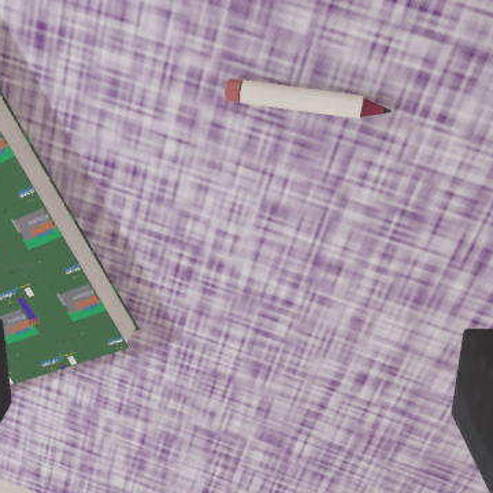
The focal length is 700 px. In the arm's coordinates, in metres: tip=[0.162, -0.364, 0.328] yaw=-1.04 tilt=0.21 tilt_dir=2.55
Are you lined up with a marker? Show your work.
Marker: at (301, 99)
Going straight down, the gripper lands at: (320, 103)
Offset right in the image ~ -0.011 m
Offset up in the image ~ 0.002 m
Image right, in the arm's axes = (cos(yaw), sin(yaw)) = (cos(-1.04), sin(-1.04)) = (0.506, -0.862)
Image up, in the arm's axes = (-sin(yaw), cos(yaw)) = (0.862, 0.506)
Move = offset right * image right + offset up * image up = -0.011 * (0.506, -0.862) + 0.002 * (0.862, 0.506) = (-0.004, 0.010) m
Goal = tip + move = (0.162, -0.364) + (-0.004, 0.010) = (0.158, -0.354) m
Length of the move = sqrt((-0.004)**2 + 0.010**2) = 0.011 m
Lined up (within 0.02 m)? 0.011 < 0.02, so yes
